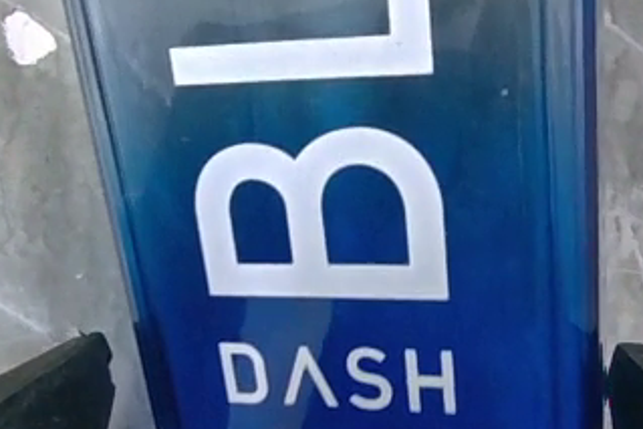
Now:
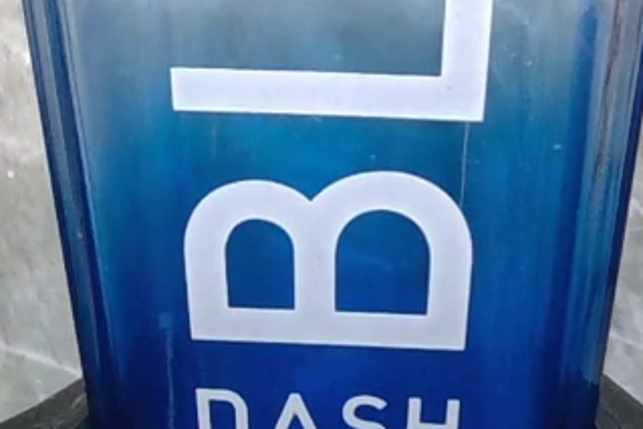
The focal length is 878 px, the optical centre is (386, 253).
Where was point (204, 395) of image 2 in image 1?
moved
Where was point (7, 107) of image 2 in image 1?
out of view
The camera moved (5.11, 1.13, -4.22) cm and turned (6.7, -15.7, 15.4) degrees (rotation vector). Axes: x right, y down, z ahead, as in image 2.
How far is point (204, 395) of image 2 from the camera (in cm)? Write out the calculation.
Same point in image 1: it moved, so can't triangulate
Depth: about 9.6 cm
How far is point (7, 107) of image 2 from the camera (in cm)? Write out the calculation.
Same point in image 1: out of view, so can't triangulate
Depth: about 22.8 cm
